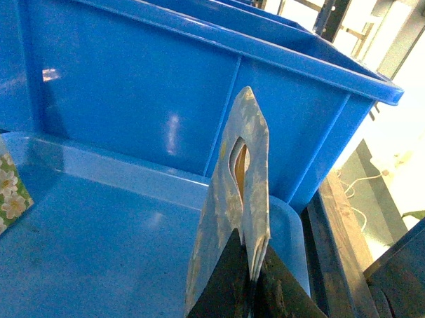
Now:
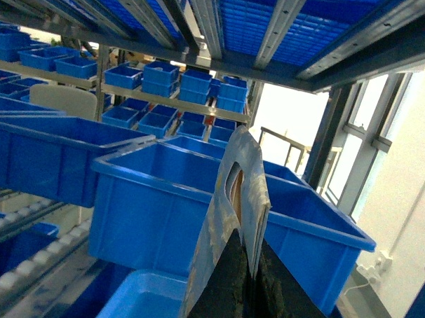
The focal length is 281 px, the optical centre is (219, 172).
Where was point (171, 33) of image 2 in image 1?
out of view
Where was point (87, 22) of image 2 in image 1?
out of view
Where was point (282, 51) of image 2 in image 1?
out of view
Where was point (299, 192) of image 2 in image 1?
[297, 35]
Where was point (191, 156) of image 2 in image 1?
out of view
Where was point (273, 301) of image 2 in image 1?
on the gripper
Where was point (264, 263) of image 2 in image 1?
on the gripper
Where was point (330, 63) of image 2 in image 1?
out of view
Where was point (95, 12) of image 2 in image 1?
out of view
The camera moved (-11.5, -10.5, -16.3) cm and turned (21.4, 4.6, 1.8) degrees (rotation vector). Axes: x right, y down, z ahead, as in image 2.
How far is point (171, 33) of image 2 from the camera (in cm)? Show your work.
Match in image 1: out of view, so can't triangulate
Estimated depth: about 83.9 cm
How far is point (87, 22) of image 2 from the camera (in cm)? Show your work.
Match in image 1: out of view, so can't triangulate
Estimated depth: about 83.0 cm
